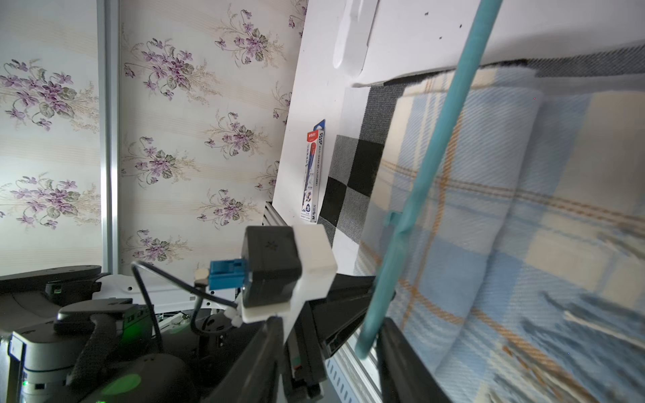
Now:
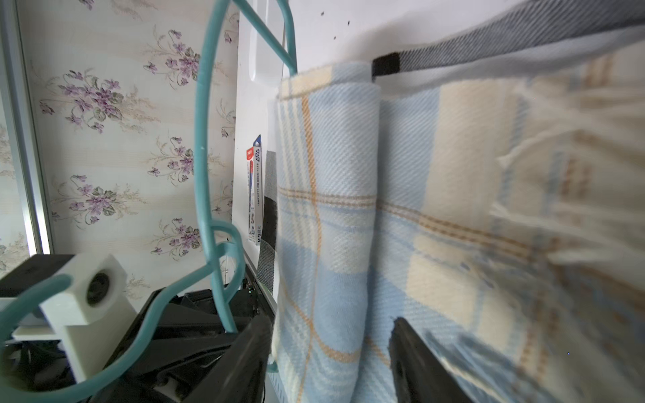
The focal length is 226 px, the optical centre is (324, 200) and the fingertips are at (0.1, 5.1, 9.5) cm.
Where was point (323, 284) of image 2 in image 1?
[443, 258]
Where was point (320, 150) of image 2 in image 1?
[467, 142]
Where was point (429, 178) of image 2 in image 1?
[565, 169]
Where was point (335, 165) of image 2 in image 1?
[485, 157]
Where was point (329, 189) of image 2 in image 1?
[470, 177]
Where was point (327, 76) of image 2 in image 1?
[489, 77]
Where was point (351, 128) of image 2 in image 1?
[512, 127]
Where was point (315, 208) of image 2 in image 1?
[442, 191]
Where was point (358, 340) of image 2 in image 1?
[469, 305]
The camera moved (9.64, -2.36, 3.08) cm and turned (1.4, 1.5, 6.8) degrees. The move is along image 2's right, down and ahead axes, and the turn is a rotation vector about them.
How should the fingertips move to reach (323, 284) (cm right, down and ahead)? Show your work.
Same point in image 1: (443, 258)
Lens distortion: small
With the camera's turn undone = (443, 258) rotated by (-1.4, -1.5, -6.8) degrees = (442, 249)
Shift in x = 442 - 323 = 119 px
Pixels from centre = 442 - 324 = 118 px
Depth = (focal length * move right - pixels from centre * move ahead) / shift = (226 * 9.64 - 118 * 3.08) / 119 = (2178.64 - 363.44) / 119 = 1815.2 / 119 = 15.3 cm
Right of the camera: about -0.1 cm
Down from the camera: about 5.3 cm
From the fingertips = (right, down, depth) - fingertips = (-0.1, 5.3, 15.3) - (0.1, 5.1, 9.5) = (-0.2, 0.2, 5.8) cm
Between the fingers? no
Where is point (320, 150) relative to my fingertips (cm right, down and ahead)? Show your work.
Same point in image 1: (467, 142)
Lens distortion: small
With the camera's turn undone = (467, 142) rotated by (-1.4, -1.5, -6.8) degrees = (451, 133)
Shift in x = 451 - 320 = 131 px
Pixels from centre = 451 - 324 = 127 px
Depth = (focal length * move right - pixels from centre * move ahead) / shift = (226 * 9.64 - 127 * 3.08) / 131 = (2178.64 - 391.16) / 131 = 1787.48 / 131 = 13.6 cm
Right of the camera: about -0.3 cm
Down from the camera: about -2.8 cm
From the fingertips = (right, down, depth) - fingertips = (-0.3, -2.8, 13.6) - (0.1, 5.1, 9.5) = (-0.4, -7.9, 4.1) cm
Between the fingers? no
